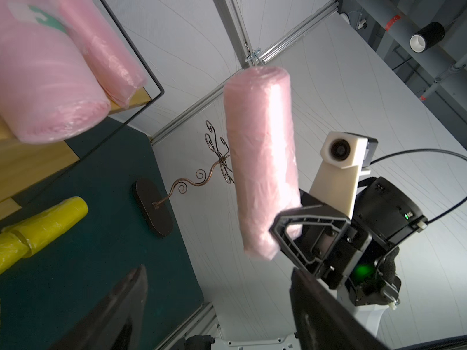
Q: For the pink roll located at [260, 131] to have a larger x coordinate than the labelled yellow roll located at [40, 229], which way must the x-axis increase across the image: left or right?
(1) left
(2) right
A: (2)
Q: If a depth map placed the labelled yellow roll located at [40, 229] at the distance where the pink roll located at [260, 131] really is, would the mapped distance for the labelled yellow roll located at [40, 229] be too low or too high?
(1) too high
(2) too low
A: (2)
Q: Is the labelled yellow roll located at [40, 229] less or more of a hazard to an arm working on the right side of the view than to one on the left?
(1) more
(2) less
A: (2)
